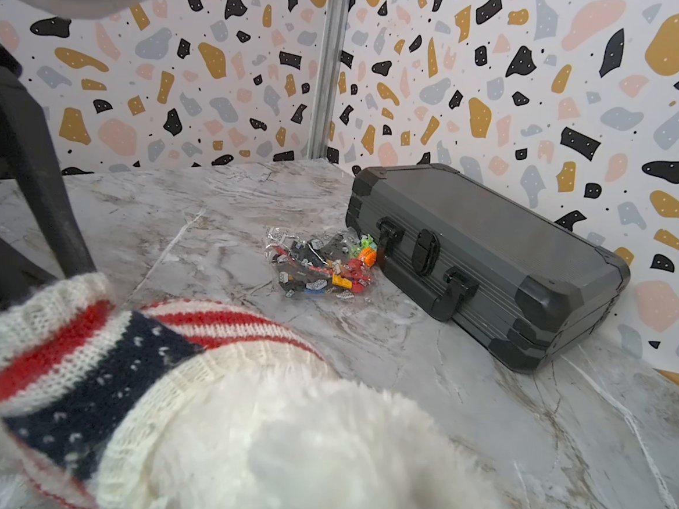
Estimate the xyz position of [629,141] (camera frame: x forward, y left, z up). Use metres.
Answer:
(0.494, -0.371, 0.135)

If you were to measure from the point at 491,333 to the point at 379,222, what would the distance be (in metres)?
0.189

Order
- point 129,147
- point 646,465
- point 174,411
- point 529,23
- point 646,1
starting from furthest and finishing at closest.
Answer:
point 129,147 > point 529,23 > point 646,1 > point 646,465 > point 174,411

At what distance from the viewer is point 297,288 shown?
1.466 ft

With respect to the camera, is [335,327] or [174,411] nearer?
[174,411]

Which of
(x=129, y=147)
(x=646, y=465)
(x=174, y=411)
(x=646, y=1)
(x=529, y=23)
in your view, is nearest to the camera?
(x=174, y=411)

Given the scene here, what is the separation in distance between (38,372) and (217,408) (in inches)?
2.19

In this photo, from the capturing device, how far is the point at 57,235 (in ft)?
0.479

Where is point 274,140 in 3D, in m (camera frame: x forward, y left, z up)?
(0.867, 0.140, 0.231)

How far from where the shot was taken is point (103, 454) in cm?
11.8

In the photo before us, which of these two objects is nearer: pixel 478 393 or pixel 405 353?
pixel 478 393

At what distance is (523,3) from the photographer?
56.2cm

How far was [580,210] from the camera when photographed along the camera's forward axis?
0.549 meters

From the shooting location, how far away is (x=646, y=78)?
47.3 centimetres

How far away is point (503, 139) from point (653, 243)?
24.6cm

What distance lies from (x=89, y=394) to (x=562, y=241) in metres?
0.522

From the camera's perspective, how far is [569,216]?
1.838ft

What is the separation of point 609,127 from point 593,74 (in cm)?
6.9

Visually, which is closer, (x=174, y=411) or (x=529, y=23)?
(x=174, y=411)

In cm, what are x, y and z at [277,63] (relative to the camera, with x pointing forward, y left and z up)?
(79.6, 12.2, 35.6)

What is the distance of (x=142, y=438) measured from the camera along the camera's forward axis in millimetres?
118

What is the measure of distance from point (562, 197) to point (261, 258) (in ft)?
1.432

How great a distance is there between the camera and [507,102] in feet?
1.977
